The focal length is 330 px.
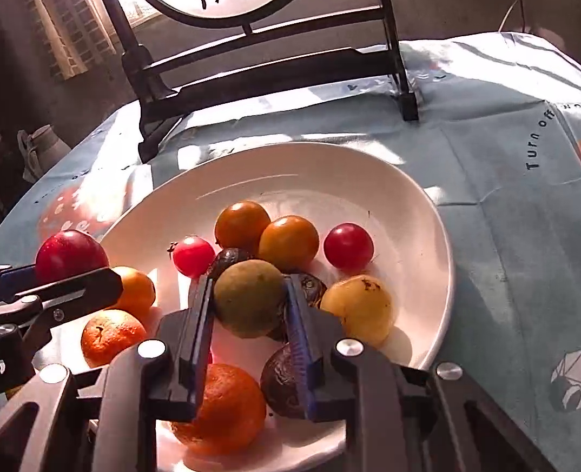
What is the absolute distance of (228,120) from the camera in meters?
0.42

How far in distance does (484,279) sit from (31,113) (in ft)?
5.74

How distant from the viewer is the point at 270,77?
0.39 meters

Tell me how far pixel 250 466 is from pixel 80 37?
1267 millimetres

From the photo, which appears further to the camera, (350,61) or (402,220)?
(350,61)

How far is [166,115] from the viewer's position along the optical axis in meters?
0.44

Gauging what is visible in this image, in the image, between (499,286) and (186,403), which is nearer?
(186,403)

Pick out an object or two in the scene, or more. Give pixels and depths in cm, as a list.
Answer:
- apple (71, 252): 13.1 cm
- plate (364, 173): 23.8 cm
- greenish-brown round fruit (251, 298): 10.7 cm

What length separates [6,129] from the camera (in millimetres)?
1050

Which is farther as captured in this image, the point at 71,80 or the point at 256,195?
the point at 71,80

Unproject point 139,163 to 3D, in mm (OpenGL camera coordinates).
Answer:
(-207, 98, -417)

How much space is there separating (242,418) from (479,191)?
21.4 centimetres

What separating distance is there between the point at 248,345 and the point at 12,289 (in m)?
0.14

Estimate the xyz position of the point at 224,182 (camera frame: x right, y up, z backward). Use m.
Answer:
(-0.058, 0.047, -0.285)

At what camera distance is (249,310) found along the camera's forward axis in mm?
107

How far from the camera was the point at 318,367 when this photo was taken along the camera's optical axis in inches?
3.03

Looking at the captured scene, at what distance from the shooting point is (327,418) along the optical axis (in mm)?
69

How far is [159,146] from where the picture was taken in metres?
0.44
